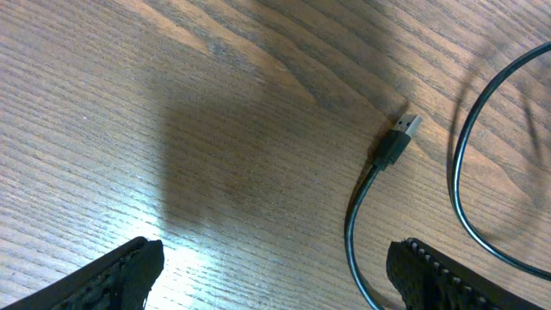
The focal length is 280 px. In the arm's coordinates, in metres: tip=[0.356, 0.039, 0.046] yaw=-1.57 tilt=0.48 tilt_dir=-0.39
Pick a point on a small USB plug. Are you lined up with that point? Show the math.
Small USB plug: at (397, 139)
Where the gripper would land: (255, 216)
Error right in the image ~ 0.077 m
Error up in the image ~ 0.042 m
Image right, in the arm's axes = (cos(yaw), sin(yaw)) = (cos(-1.57), sin(-1.57)) = (0.001, -1.000)
Image up, in the arm's axes = (-sin(yaw), cos(yaw)) = (1.000, 0.001)
Move = error right * image right + error up * image up = 0.077 * (0.001, -1.000) + 0.042 * (1.000, 0.001) = (0.042, -0.077) m
New position = tip + move = (0.356, 0.039) + (0.042, -0.077) = (0.398, -0.038) m
Length of the move = sqrt(0.042**2 + (-0.077)**2) = 0.088 m
Lined up (within 0.02 m)? 0.088 >= 0.02, so no
